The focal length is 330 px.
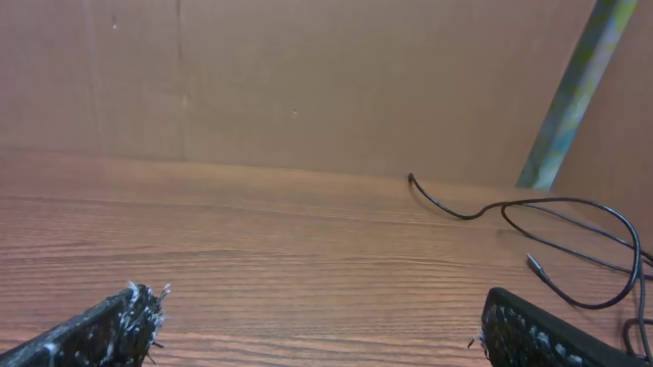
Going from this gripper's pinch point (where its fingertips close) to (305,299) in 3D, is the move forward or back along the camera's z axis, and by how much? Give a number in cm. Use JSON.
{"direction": "forward", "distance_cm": 24.7}

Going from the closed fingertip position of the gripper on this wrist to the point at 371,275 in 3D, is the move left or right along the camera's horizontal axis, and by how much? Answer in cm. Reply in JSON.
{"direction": "right", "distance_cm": 5.7}

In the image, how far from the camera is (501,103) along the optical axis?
0.613 meters

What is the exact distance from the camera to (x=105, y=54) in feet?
1.745

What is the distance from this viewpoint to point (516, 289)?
0.396 meters

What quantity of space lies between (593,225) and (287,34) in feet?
2.034

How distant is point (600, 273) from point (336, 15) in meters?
0.537

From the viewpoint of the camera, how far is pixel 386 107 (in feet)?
1.974

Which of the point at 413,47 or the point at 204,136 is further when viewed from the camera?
the point at 204,136

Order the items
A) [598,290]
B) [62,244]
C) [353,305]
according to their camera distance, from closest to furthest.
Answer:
[353,305]
[62,244]
[598,290]

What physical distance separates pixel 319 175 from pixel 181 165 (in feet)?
0.827

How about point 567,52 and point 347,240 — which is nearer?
point 347,240

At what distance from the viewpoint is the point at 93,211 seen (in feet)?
1.432

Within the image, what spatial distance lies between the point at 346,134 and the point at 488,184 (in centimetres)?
32.2

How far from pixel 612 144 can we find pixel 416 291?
0.482 meters

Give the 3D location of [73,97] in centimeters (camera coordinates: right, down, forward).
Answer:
(-42.3, -14.3, 55.5)

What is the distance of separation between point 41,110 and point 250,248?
1.540 feet

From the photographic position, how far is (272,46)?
1.786 feet

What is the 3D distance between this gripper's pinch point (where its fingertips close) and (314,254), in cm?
32.1

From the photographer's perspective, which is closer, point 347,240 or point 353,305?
point 353,305

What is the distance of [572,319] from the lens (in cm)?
36.1

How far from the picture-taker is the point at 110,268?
0.347 metres

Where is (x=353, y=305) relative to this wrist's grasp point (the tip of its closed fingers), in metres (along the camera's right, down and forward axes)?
(0.031, 0.093, 0.248)

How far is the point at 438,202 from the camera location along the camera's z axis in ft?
1.870

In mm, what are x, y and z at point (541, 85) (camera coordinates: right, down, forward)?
(400, -178, 602)

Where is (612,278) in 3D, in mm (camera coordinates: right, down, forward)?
(388, 130, 439)

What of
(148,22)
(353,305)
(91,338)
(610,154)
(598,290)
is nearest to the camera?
(91,338)
